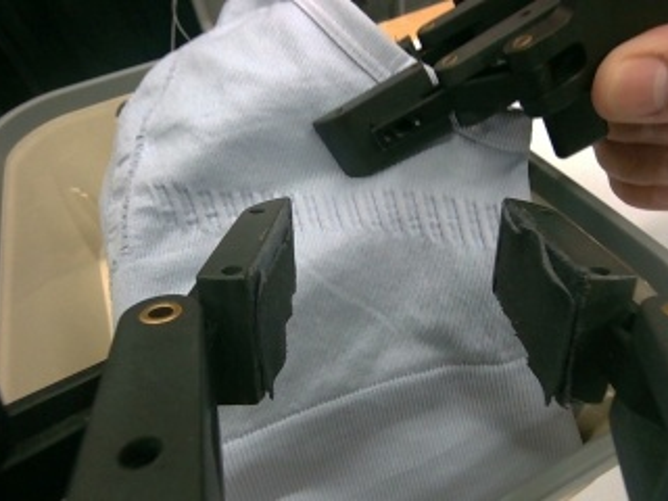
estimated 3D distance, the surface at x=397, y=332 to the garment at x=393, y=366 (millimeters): 11
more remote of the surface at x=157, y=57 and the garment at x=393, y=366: surface at x=157, y=57
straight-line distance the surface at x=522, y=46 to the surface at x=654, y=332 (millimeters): 79
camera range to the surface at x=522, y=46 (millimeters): 112
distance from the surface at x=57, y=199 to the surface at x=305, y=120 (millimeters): 175
